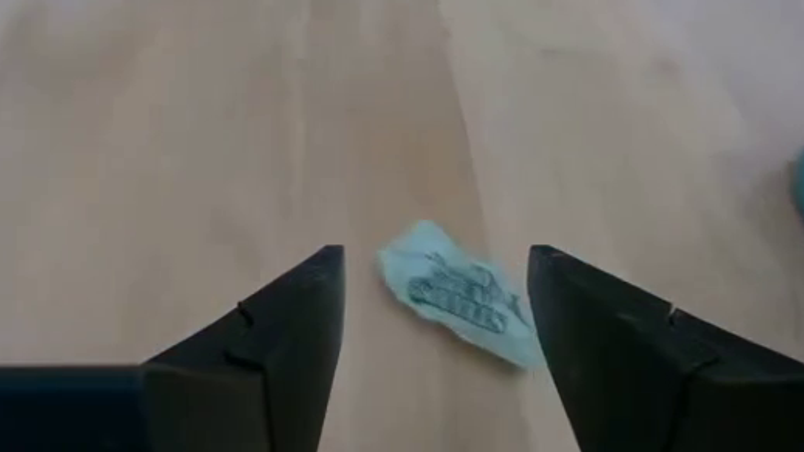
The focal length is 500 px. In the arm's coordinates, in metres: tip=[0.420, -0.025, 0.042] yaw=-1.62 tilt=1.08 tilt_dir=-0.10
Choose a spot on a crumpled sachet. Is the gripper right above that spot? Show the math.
Crumpled sachet: pixel (456, 293)
Where the gripper would land: (405, 351)
Error right in the image ~ 0.015 m
Error up in the image ~ 0.018 m
Image right, in the arm's axes = (cos(yaw), sin(yaw)) = (cos(-1.62), sin(-1.62)) = (-0.049, -0.999)
Image up, in the arm's axes = (-sin(yaw), cos(yaw)) = (0.999, -0.049)
Move = error right * image right + error up * image up = 0.015 * (-0.049, -0.999) + 0.018 * (0.999, -0.049) = (0.017, -0.016) m
Goal = tip + move = (0.420, -0.025) + (0.017, -0.016) = (0.437, -0.041) m
Length of the move = sqrt(0.017**2 + (-0.016)**2) = 0.023 m
Lined up (within 0.02 m)? 0.023 >= 0.02, so no
